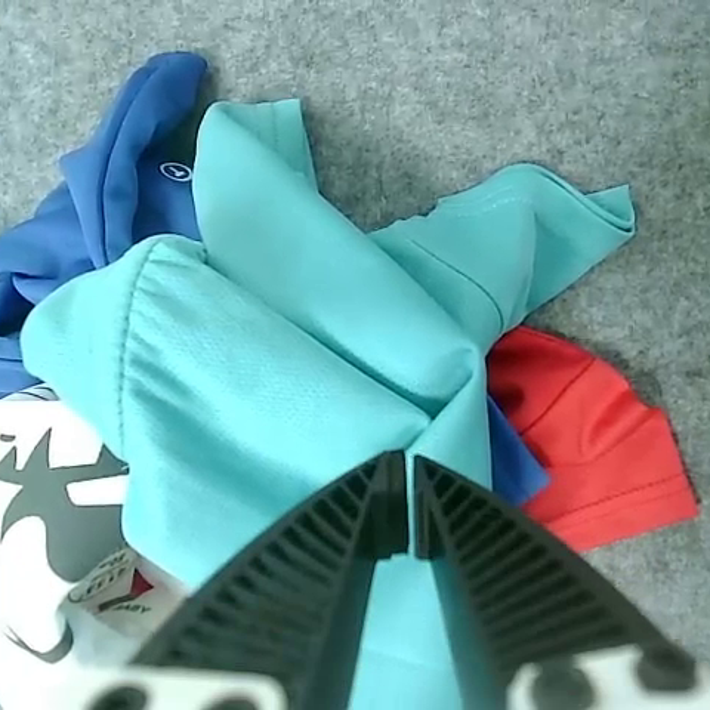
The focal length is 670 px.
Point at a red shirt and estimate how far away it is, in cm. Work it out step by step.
Position in the image: (596, 450)
Edges: (559, 339), (622, 538)
Size in pixels = sqrt((622 - 559)^2 + (538 - 339)^2) = 209 px
Actual size: about 8.2 cm
Depth = focal length * actual size / size in pixels = 670 * 8.2 / 209 = 26.3 cm
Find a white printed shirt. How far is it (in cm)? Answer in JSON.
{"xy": [42, 519], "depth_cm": 18.2}
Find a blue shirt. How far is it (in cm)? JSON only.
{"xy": [108, 193], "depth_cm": 23.5}
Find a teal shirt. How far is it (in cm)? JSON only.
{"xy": [269, 355], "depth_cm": 16.9}
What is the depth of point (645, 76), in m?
0.263
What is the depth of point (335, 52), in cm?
27.8
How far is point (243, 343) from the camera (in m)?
0.167
